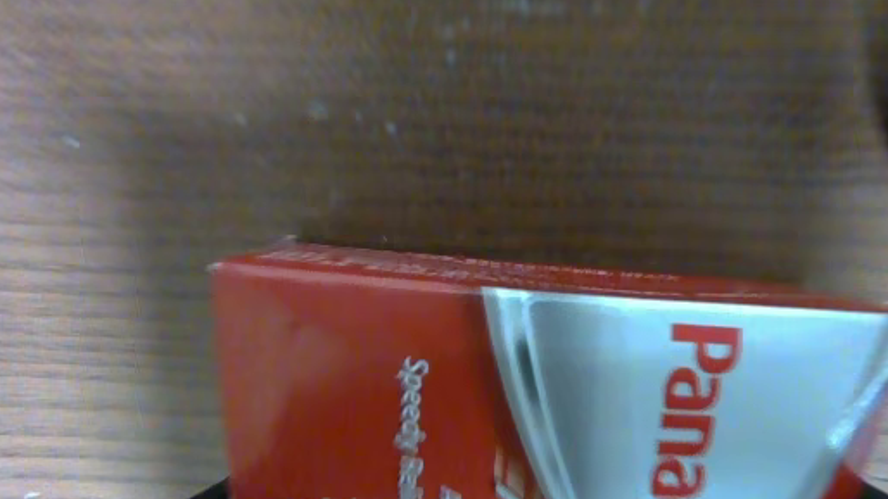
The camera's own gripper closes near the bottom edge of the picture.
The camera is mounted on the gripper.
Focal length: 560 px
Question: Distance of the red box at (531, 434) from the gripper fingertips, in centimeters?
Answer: 3.2cm.

